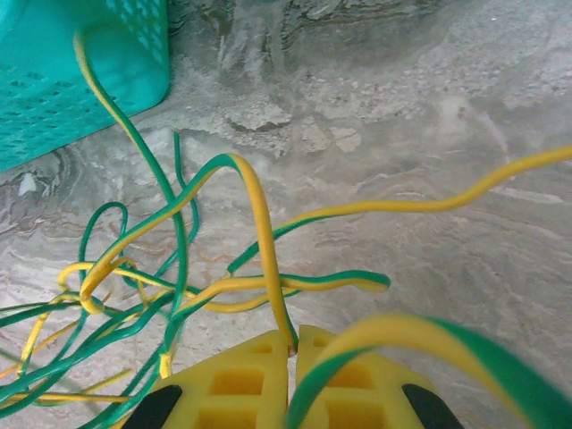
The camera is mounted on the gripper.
The distance from the camera to the table near (429, 133) is 6.0 inches.
Along the camera's viewing axis, the spot at (526, 150) is 5.3 inches out.
The spot at (531, 167) and the table near (429, 133) are 1.6 inches apart.
Measured from the camera, the spot at (143, 204) is 8.5 inches away.
The spot at (113, 88) appears at a camera distance of 7.4 inches.
Between the spot at (312, 141) and the spot at (210, 114), the lens is nearest to the spot at (312, 141).
The spot at (526, 150) and the spot at (312, 141) are 3.6 inches apart.
When the spot at (204, 37) and the spot at (531, 167) are compared by camera distance, the farther is the spot at (204, 37).
